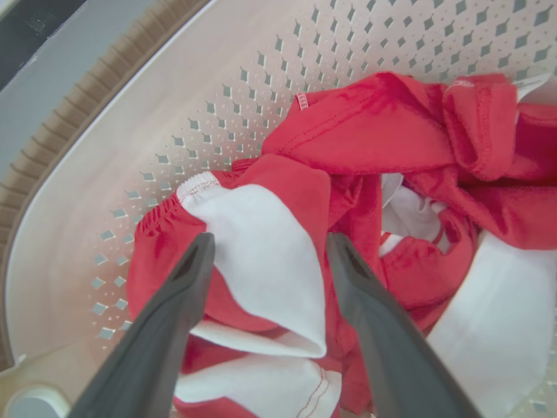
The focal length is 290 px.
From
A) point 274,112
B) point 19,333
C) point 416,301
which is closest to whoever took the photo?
point 19,333

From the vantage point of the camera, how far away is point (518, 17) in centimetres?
12.6

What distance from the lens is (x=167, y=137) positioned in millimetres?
145

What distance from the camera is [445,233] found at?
14.8 cm

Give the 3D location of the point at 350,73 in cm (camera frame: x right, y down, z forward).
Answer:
(5.2, -9.7, 20.0)

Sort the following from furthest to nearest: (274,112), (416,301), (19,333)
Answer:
(274,112) > (416,301) > (19,333)

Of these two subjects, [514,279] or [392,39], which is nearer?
[514,279]

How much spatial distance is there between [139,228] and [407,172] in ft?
0.476

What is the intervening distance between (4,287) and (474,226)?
0.214m

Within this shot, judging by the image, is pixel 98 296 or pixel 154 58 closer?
pixel 154 58

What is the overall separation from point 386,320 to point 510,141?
110mm

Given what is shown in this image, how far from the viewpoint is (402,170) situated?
14.5 cm

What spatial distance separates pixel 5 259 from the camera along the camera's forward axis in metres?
0.113

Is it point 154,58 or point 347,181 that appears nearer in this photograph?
point 154,58

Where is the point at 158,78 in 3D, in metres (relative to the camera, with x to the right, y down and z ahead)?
(-0.052, -0.056, 0.119)

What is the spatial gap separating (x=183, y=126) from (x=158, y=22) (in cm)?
5.1

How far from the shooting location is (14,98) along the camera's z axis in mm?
316

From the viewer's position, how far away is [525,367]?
125 millimetres

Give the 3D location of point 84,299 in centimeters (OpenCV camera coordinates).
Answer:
(-10.1, 4.7, 14.4)

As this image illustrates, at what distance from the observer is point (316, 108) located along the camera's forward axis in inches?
6.06

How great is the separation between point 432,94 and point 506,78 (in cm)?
4.4

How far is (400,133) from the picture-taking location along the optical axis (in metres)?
0.145

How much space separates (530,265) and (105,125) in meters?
0.202
